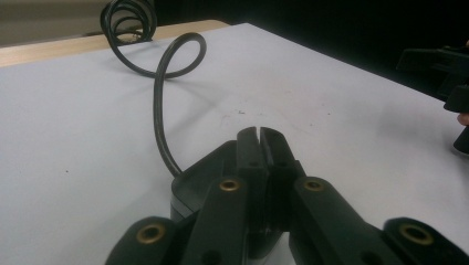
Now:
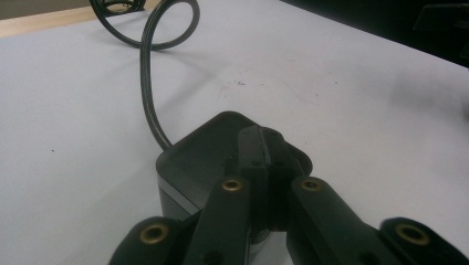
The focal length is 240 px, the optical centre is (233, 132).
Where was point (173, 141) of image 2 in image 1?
[181, 167]
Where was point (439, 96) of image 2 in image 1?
[423, 129]
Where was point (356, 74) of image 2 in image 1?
[347, 106]
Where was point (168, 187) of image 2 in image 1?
[182, 207]
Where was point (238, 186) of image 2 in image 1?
on the gripper
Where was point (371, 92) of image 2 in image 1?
[360, 123]
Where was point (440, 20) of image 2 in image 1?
[418, 63]
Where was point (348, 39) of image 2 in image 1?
[340, 73]
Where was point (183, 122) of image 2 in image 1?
[188, 147]
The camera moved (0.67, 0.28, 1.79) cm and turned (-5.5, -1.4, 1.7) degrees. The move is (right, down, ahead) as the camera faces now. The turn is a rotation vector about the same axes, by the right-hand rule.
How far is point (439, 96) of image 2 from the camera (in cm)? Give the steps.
Match in image 1: (423, 129)
Lens distortion: small
With the camera's turn undone = (423, 129) rotated by (5.5, 1.4, -1.7) degrees = (434, 100)
Shift in x = 434 − 439 = -5 px, too small to triangulate
Depth by eye ≈ 31.7 cm
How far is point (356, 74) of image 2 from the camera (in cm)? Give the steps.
Match in image 1: (347, 106)
Lens distortion: small
With the camera's turn undone = (347, 106) rotated by (5.5, 1.4, -1.7) degrees = (355, 78)
Shift in y = 78 − 74 = 4 px, too small to triangulate
Depth by eye ≈ 32.2 cm
